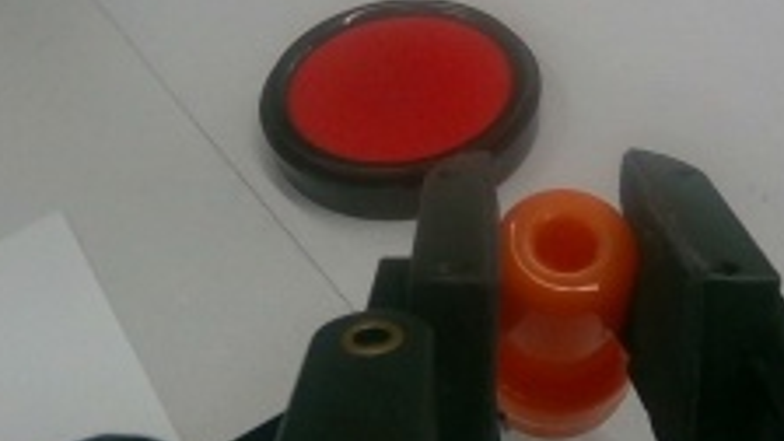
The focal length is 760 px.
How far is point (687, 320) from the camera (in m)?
0.07
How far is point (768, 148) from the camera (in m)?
0.18
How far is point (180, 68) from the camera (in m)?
0.22
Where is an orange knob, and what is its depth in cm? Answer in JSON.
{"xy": [568, 246], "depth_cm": 9.4}
